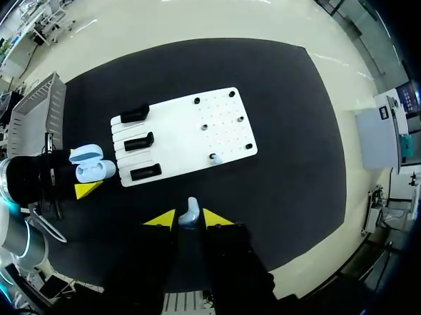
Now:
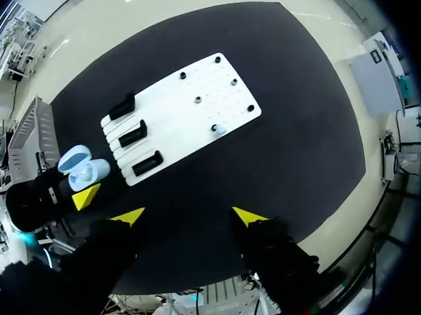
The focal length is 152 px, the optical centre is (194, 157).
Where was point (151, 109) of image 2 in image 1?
[161, 123]
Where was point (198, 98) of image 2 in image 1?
[205, 126]
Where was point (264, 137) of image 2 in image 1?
[254, 174]
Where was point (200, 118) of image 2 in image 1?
[201, 144]
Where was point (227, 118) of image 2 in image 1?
[226, 150]
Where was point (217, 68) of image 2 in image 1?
[230, 102]
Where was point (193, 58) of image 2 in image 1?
[211, 85]
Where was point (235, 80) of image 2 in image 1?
[242, 117]
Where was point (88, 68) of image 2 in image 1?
[112, 62]
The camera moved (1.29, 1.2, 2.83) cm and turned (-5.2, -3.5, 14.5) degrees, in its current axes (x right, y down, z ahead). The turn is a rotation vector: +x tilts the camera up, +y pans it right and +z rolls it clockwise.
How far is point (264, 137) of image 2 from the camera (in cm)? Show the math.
Match in image 1: (254, 174)
Lens distortion: too large to triangulate
Depth ≈ 26.5 cm
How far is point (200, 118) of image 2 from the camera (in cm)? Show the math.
Match in image 1: (201, 144)
Lens distortion: small
Corrected for the turn = (201, 144) rotated by (5.2, 3.5, -14.5) degrees = (205, 127)
Shift in y = 127 − 118 = 9 px, too small to triangulate
Depth ≈ 26.7 cm
